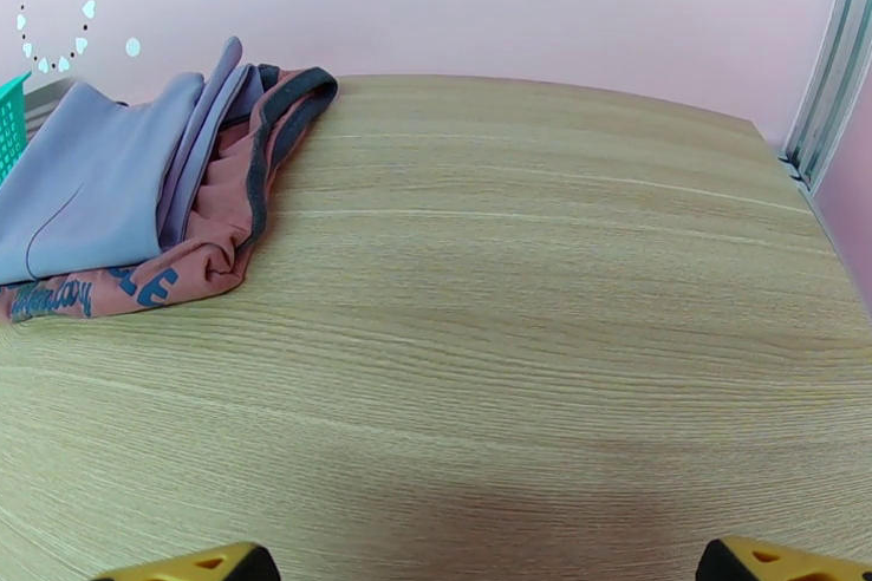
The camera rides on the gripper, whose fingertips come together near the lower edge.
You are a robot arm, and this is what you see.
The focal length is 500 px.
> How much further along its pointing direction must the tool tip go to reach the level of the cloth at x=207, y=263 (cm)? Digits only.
14.0
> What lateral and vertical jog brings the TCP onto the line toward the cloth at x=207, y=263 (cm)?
left: 13.0, up: 1.9
